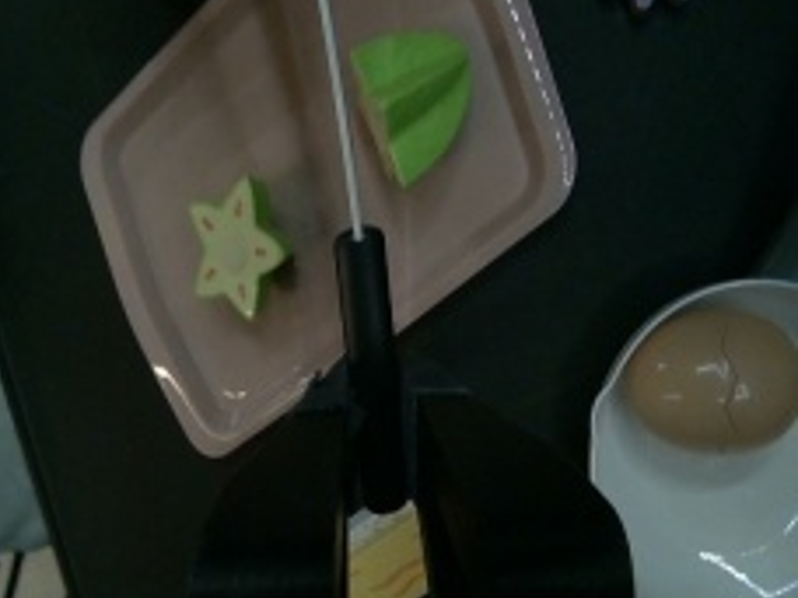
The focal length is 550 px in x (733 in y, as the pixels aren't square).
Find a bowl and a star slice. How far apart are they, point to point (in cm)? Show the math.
Bowl: pixel (743, 540), depth ≈ 22.7 cm
Star slice: pixel (239, 246), depth ≈ 24.3 cm
Difference across the image ≈ 23.3 cm
Depth difference = 24.3 - 22.7 = 1.6 cm
Distance = √(difference across the image² + depth difference²) = √(23.3² + 1.6²) = 23.4 cm
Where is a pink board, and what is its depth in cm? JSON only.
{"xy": [498, 15], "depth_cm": 23.3}
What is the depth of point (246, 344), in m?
0.278
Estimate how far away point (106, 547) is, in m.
0.310
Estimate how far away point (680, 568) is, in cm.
22.8
